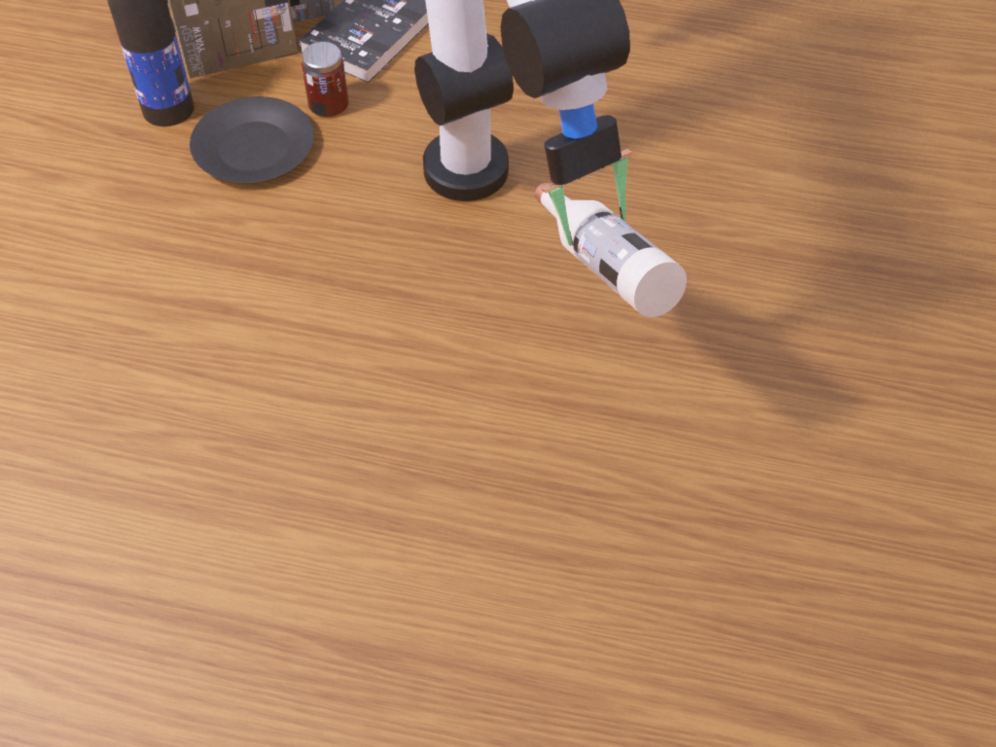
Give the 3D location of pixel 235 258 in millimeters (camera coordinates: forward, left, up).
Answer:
(1866, 406, 178)

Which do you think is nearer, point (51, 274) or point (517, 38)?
point (517, 38)

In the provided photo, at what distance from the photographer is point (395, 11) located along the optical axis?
2.17m

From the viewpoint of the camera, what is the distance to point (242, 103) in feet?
6.70

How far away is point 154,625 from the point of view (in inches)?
59.54

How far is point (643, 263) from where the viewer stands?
146.5 centimetres

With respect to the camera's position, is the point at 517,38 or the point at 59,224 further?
the point at 59,224

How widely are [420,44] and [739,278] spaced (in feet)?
2.45

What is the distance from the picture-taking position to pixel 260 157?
6.523ft

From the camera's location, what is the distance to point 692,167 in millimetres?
1984

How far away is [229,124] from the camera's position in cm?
202.8

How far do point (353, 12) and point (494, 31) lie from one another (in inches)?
10.07

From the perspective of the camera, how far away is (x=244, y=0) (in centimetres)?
202.1

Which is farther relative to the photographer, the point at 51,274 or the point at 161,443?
the point at 51,274

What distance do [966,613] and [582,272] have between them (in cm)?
72.8

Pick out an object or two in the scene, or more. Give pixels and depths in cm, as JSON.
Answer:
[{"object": "bottle", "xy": [621, 256], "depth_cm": 149.2}]

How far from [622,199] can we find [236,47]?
2.859ft

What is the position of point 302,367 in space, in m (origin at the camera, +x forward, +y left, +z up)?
(1.746, 0.282, 0.009)
